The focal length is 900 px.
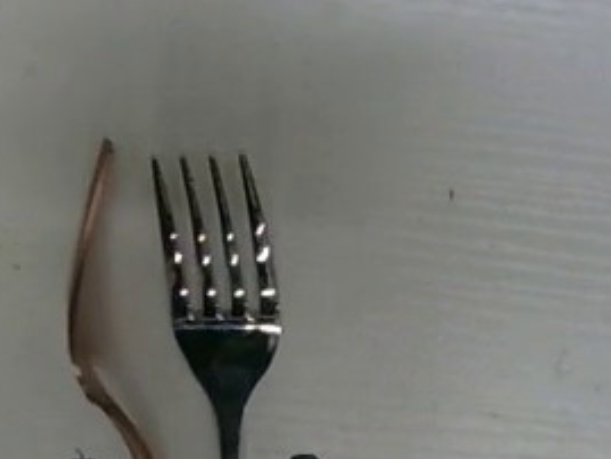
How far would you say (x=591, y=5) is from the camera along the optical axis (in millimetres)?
196

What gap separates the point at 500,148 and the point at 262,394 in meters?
0.08

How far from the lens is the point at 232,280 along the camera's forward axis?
21.0 cm

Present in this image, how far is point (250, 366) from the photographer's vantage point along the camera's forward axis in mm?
214

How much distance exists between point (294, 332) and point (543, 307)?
5.8cm

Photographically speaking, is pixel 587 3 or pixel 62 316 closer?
pixel 587 3

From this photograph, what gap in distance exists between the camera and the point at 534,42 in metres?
0.20

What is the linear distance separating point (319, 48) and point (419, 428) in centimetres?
9.2

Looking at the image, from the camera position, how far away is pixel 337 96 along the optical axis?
0.666 ft

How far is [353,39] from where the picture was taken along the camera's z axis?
0.20 metres

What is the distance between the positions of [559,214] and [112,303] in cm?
10.5

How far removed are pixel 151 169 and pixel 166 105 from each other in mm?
15

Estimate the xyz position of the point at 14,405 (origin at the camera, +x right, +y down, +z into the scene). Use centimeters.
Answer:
(-7.5, 4.5, 22.4)

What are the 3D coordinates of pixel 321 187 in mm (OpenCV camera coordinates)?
(3, -9, 207)

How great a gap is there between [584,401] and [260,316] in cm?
7.9

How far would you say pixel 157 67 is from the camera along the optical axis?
20.4cm

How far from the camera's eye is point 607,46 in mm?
198

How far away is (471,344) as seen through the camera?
213mm

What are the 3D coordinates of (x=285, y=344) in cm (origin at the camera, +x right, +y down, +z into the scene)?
(-0.5, 2.8, 21.6)
